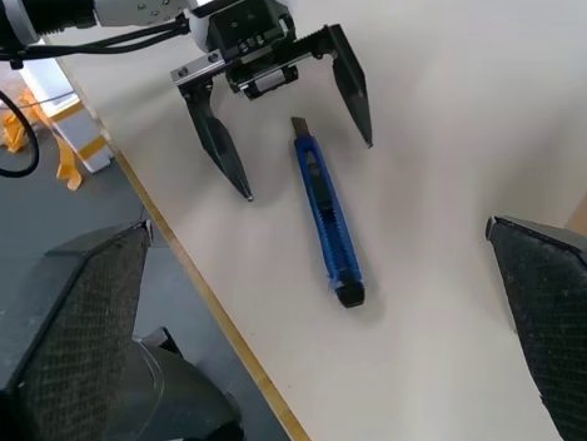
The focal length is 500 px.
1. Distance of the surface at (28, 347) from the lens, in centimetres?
Roughly 5.7 centimetres.
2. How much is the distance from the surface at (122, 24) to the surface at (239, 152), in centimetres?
10.6 centimetres or so.
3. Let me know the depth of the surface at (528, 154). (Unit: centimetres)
Approximately 27.5 centimetres.
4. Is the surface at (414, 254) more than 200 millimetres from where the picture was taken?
Yes.
